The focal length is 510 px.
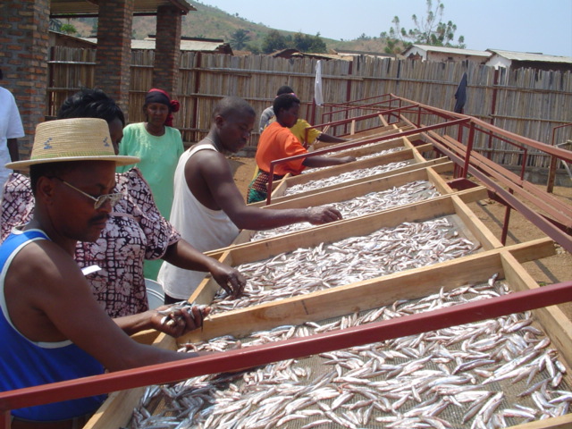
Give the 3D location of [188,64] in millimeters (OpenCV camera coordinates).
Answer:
(-3266, -4995, 16969)

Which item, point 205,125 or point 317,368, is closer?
point 317,368

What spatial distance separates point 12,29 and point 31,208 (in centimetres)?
742

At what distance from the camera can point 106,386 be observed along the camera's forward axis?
56.4 inches

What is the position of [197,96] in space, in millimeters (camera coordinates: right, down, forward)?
(-2989, -3981, 17094)

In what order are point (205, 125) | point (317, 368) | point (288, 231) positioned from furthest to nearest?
point (205, 125), point (288, 231), point (317, 368)

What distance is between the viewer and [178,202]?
141 inches

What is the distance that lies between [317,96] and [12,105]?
921 cm

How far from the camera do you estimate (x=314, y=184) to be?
22.5 ft

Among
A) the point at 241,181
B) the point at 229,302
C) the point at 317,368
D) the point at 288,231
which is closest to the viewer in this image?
the point at 317,368

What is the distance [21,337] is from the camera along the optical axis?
1.72 metres

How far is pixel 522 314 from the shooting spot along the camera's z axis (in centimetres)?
237

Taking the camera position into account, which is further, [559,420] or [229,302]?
[229,302]

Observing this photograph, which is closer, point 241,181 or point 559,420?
point 559,420

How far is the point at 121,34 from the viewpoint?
1185cm

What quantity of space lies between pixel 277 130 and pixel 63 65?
13.2 metres

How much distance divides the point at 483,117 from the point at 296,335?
16.3 m

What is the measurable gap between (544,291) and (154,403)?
156cm

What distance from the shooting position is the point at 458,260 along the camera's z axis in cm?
276

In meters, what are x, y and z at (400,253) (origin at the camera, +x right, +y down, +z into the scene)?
(0.77, 0.26, 3.41)

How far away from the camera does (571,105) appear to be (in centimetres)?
1670

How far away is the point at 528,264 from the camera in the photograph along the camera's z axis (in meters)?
8.09

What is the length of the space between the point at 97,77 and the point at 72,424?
11.5 metres
